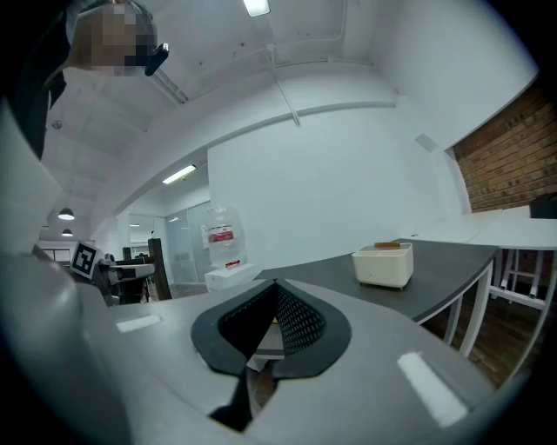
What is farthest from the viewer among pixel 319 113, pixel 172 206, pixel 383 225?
pixel 172 206

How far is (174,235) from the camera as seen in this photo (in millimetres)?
3450

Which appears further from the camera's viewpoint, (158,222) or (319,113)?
(158,222)

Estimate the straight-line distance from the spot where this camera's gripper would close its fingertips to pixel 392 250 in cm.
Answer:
46.8

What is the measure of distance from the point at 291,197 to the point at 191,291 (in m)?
3.626

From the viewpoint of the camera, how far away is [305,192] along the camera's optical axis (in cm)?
100.1

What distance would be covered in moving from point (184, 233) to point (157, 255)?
222.8cm

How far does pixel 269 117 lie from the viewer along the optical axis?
1.063 m

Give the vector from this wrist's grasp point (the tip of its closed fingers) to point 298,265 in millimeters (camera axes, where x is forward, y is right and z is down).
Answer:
(841, 154, 292)

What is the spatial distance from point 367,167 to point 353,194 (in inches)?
10.60

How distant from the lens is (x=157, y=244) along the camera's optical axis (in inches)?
55.75

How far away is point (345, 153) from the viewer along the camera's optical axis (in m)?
0.952

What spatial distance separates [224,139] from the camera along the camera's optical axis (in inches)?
47.12

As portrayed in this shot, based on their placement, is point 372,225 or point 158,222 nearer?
point 372,225

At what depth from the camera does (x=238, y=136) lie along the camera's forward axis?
1173 mm

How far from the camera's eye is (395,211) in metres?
0.841

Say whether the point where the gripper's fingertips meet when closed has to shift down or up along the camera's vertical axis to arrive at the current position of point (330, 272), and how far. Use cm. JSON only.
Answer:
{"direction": "down", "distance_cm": 23.5}

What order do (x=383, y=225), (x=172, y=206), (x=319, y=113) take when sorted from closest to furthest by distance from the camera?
(x=383, y=225) < (x=319, y=113) < (x=172, y=206)

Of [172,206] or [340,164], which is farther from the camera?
[172,206]

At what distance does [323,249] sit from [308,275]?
31.1 centimetres

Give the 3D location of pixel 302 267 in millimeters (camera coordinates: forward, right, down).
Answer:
(881, 162, 335)

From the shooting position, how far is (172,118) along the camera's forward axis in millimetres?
1438

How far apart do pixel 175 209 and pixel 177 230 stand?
0.664 meters

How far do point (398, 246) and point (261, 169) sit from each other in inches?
41.57

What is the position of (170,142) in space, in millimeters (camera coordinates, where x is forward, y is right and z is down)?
(1385, -1527, -1083)

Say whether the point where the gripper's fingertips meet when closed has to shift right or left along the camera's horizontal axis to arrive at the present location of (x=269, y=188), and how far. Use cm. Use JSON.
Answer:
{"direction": "left", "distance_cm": 7.2}

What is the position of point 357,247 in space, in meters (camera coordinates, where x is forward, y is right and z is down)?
(0.891, 0.581, 0.210)
